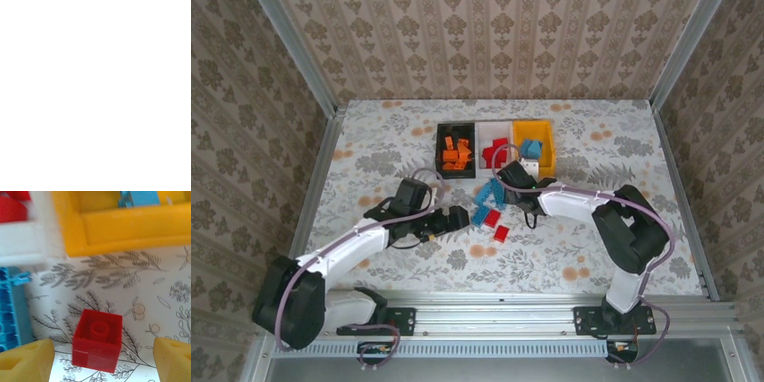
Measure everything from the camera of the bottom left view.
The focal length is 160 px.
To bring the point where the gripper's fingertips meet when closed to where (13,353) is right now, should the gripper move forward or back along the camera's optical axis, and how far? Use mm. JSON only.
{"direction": "back", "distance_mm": 19}

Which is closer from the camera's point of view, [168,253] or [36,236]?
[36,236]

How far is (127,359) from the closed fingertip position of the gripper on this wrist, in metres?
0.042

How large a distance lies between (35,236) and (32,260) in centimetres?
1.8

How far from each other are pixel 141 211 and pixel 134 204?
1.9 centimetres

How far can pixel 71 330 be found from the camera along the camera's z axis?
0.426 feet

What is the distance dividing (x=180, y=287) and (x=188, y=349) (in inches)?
2.79

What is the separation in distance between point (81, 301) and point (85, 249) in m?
0.047

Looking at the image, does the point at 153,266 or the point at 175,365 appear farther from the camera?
the point at 153,266

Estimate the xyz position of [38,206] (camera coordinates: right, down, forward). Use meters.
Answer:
(-0.032, -0.046, 0.089)

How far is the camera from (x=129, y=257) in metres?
0.138

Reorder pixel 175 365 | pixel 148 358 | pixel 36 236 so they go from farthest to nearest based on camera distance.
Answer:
pixel 148 358, pixel 36 236, pixel 175 365

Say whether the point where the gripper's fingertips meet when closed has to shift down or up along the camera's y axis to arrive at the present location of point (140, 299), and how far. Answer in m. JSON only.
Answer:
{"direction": "up", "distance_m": 0.025}

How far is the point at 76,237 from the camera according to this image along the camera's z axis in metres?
0.100

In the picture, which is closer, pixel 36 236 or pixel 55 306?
pixel 36 236

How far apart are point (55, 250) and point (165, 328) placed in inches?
4.11

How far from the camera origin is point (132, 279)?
0.439 ft

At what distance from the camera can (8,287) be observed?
0.116 m

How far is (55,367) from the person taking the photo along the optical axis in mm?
125

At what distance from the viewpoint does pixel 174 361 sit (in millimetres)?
68

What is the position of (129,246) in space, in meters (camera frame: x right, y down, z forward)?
(0.024, -0.028, 0.108)

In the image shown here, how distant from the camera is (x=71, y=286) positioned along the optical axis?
137mm

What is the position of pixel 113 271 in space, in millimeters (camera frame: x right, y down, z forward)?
(16, -13, 136)

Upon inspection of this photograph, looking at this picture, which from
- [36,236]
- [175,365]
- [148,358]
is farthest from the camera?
[148,358]

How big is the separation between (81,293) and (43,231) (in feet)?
0.191

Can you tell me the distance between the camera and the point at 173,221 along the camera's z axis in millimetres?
97

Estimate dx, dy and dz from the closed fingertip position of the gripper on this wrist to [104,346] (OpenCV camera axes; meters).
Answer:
(0.000, 0.003, 0.005)
